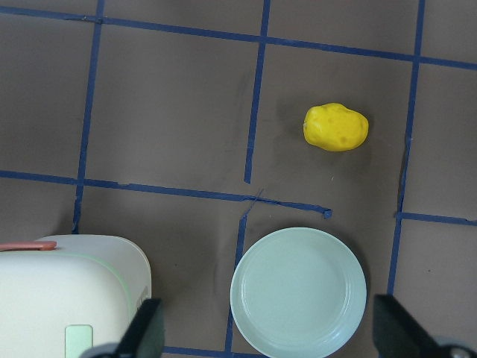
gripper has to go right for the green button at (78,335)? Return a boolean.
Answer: False
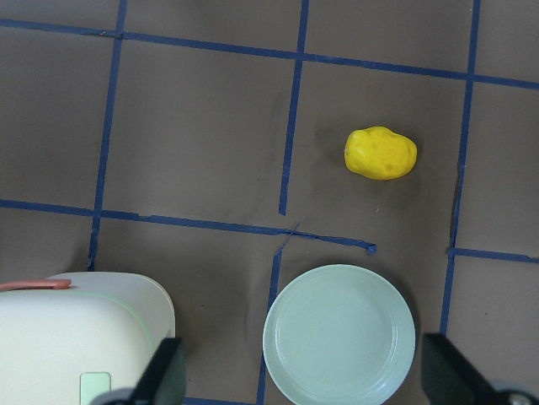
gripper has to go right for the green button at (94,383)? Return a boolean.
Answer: False
